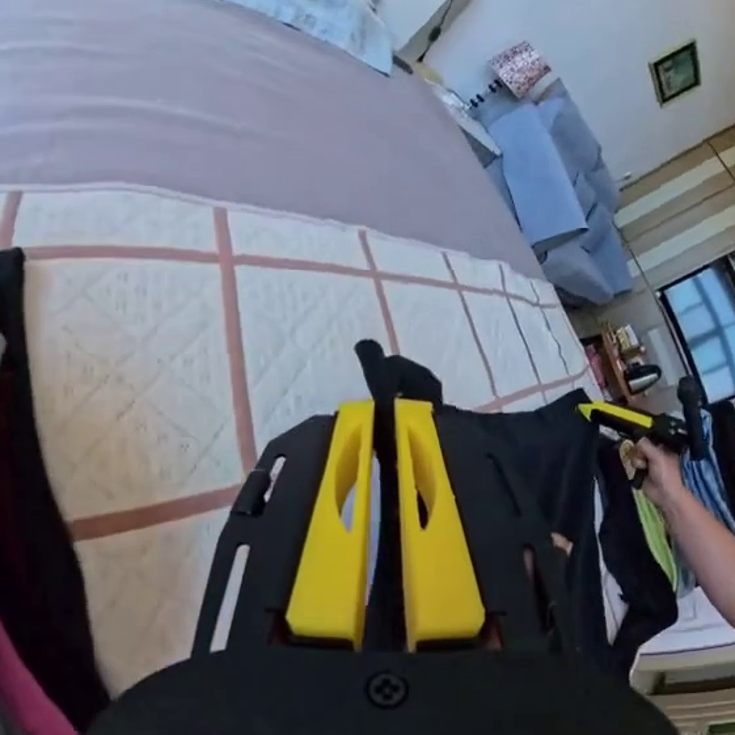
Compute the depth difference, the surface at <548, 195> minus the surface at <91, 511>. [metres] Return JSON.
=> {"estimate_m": 1.252}
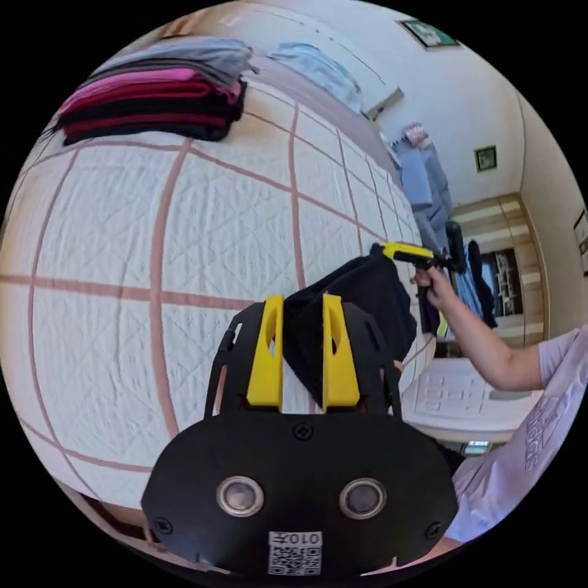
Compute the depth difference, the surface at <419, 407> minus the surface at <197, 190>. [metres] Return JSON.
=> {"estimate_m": 1.328}
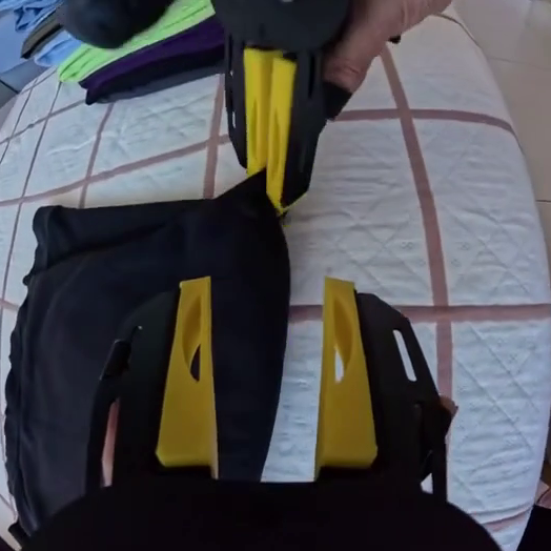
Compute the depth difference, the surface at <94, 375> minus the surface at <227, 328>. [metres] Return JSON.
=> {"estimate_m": 0.035}
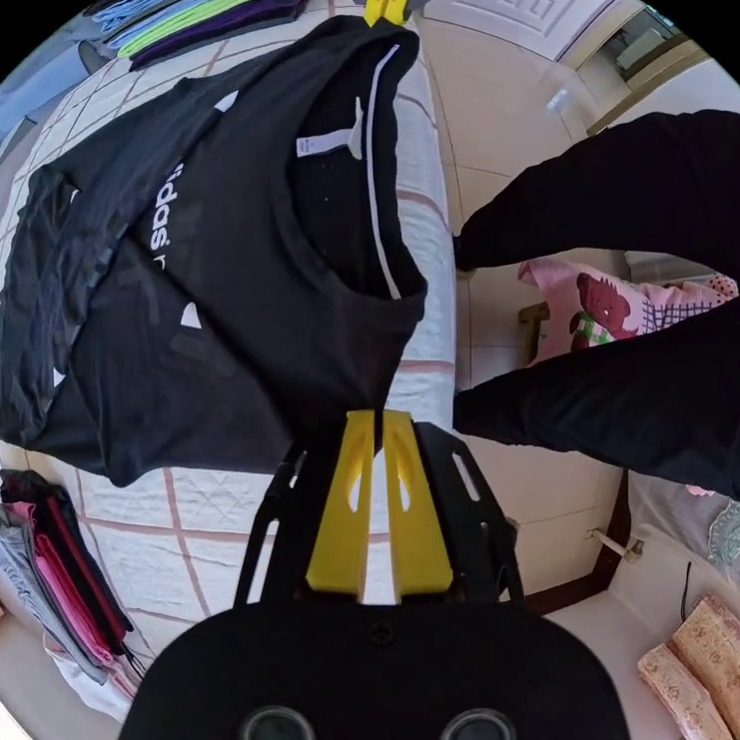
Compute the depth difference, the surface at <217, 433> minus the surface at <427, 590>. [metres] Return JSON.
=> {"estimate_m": 0.147}
